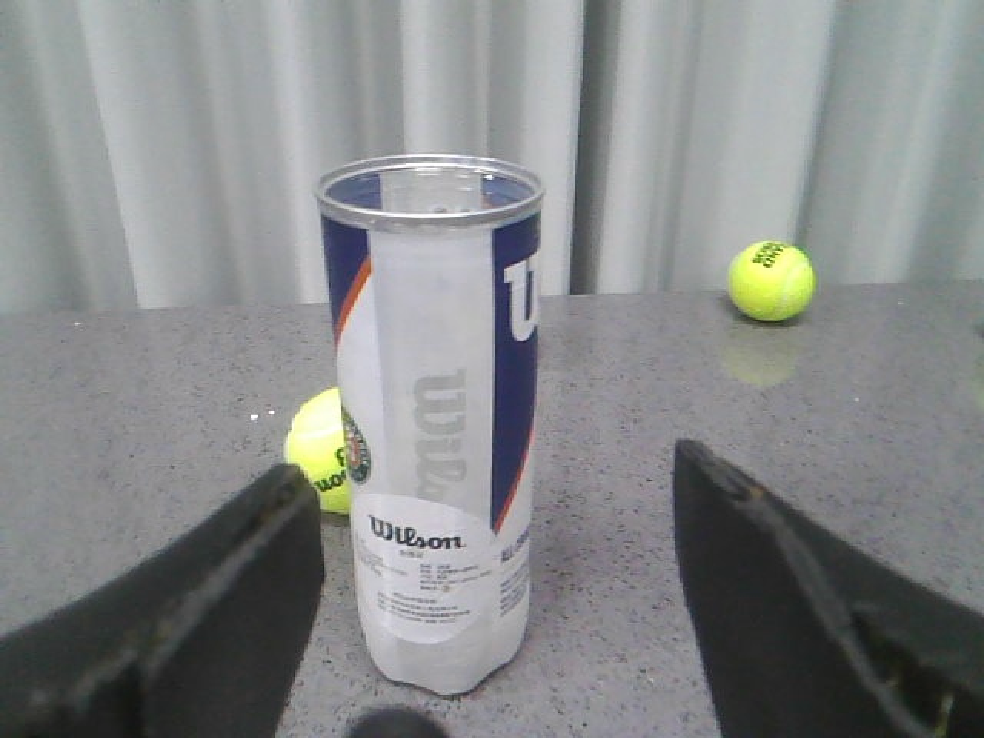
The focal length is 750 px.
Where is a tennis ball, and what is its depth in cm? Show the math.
Pixel: (771, 277)
Opposite edges: (771, 242), (771, 320)
Size in the image = 320 - 242 = 78 px
True size ~ 6.5 cm
Distance from the camera = focal length * true size / size in the image = 750 * 6.5 / 78 = 62.5 cm
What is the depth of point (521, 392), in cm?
26.4
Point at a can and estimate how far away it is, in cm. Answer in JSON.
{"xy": [432, 237], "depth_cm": 22.2}
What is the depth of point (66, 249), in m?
0.644
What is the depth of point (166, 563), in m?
0.081
